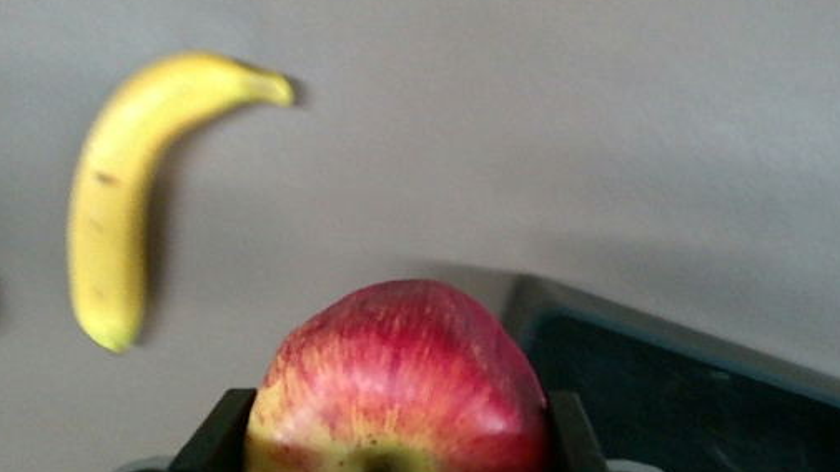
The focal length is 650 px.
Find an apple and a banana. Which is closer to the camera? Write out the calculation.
Apple: at (396, 444), depth ≈ 12.6 cm
Banana: at (187, 88), depth ≈ 34.9 cm
Compare the depths: 12.6 < 34.9
Answer: apple
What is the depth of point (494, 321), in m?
0.16
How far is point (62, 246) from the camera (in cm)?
39.4
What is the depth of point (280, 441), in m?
0.13
